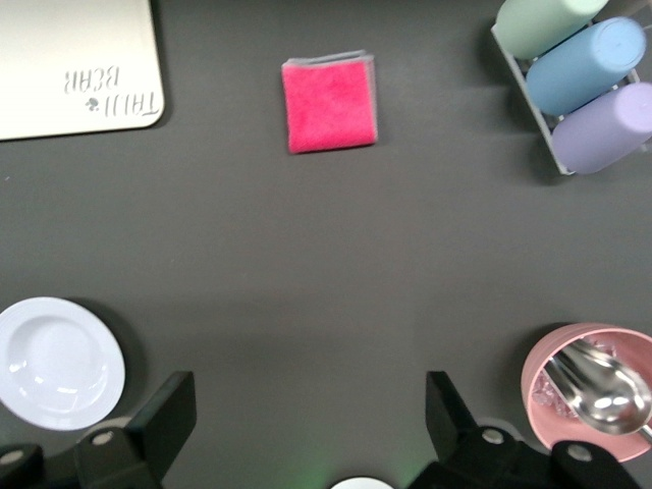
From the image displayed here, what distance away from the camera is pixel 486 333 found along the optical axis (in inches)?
23.48

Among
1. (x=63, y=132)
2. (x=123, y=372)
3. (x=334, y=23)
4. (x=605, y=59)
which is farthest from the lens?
(x=123, y=372)

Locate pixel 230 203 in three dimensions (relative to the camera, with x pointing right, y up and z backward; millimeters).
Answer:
(-144, 62, -577)

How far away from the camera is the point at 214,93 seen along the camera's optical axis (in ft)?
1.798

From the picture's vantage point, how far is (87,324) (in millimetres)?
595

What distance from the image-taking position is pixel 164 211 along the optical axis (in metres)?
0.584

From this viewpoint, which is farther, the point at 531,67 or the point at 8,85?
the point at 8,85

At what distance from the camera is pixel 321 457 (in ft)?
2.130

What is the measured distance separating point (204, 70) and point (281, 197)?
0.667 feet

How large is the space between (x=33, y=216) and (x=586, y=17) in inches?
29.59

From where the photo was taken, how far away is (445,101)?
536mm

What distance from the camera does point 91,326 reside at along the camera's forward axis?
1.950 feet

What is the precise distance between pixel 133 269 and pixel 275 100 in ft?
1.096

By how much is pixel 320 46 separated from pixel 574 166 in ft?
1.170

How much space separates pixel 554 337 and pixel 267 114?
0.498 m

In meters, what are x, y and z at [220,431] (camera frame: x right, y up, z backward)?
(-0.180, -0.308, -0.650)

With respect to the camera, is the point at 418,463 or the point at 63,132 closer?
the point at 63,132

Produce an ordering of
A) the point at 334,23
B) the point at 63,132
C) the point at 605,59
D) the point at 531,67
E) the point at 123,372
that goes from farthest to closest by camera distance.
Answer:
the point at 123,372, the point at 63,132, the point at 334,23, the point at 531,67, the point at 605,59

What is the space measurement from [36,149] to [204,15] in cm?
31.6

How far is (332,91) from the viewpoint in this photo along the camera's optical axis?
524mm

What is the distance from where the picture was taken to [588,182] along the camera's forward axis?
54.8cm

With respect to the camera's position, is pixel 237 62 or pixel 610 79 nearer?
pixel 610 79

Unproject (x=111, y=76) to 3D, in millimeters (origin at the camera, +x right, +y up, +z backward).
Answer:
(-305, 236, -546)
